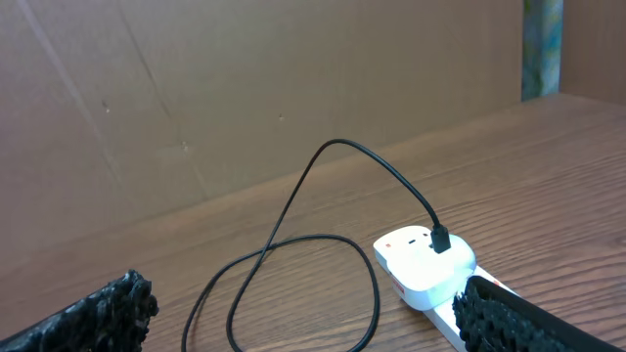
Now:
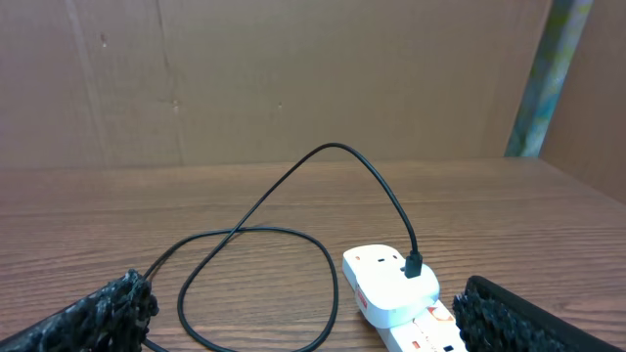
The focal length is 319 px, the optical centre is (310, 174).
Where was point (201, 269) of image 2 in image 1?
[242, 294]
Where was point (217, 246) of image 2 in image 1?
[253, 268]
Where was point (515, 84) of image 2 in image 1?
[511, 25]
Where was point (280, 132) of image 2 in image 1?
[288, 142]
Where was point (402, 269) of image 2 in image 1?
[430, 246]
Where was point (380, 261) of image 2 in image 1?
[410, 243]
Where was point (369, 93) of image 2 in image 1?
[363, 79]
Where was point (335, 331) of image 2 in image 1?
[381, 324]
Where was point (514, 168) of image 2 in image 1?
[534, 110]
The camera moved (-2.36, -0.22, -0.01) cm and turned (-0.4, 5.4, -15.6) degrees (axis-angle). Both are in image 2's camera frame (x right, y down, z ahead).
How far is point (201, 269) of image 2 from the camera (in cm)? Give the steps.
Same point in image 1: (242, 294)
Lens distortion: small
Corrected for the turn = (242, 294) rotated by (0.4, -5.4, 15.6) degrees = (180, 268)
Parallax in x = 180 - 201 = -21 px
Pixels from centre = 180 - 310 = -130 px
Depth = (focal length * move right - pixels from centre * move ahead) / parallax = (319 * (-2.36) - (-130) * (-0.01)) / (-21) = (-752.84 - 1.3) / (-21) = -754.14 / (-21) = 35.9 cm
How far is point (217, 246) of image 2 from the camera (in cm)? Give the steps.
Same point in image 1: (253, 268)
Lens distortion: small
Corrected for the turn = (253, 268) rotated by (0.4, -5.4, 15.6) degrees = (198, 245)
Parallax in x = 198 - 217 = -19 px
Pixels from centre = 198 - 310 = -112 px
Depth = (focal length * move right - pixels from centre * move ahead) / parallax = (319 * (-2.36) - (-112) * (-0.01)) / (-19) = (-752.84 - 1.12) / (-19) = -753.96 / (-19) = 39.7 cm
